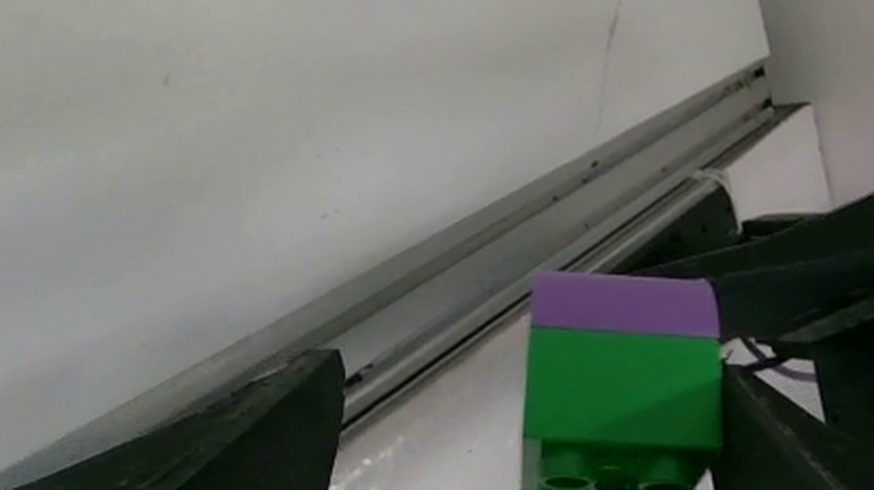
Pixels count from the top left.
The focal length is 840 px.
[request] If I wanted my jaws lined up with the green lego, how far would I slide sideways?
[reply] Right: 1.7 cm.
